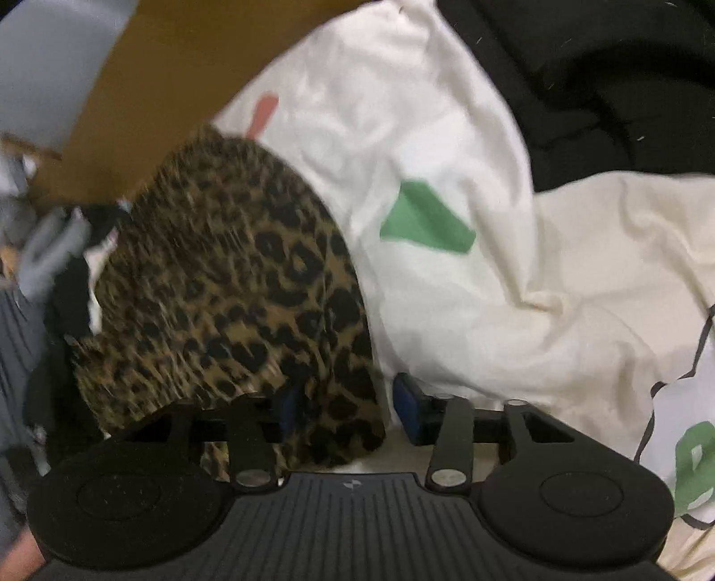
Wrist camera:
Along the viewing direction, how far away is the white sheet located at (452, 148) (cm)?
16.2 cm
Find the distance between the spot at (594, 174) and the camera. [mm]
115 mm
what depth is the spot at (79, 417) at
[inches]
17.4 in
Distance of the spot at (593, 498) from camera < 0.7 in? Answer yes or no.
No
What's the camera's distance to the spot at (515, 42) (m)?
0.125 m
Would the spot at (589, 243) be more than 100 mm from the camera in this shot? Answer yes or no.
Yes
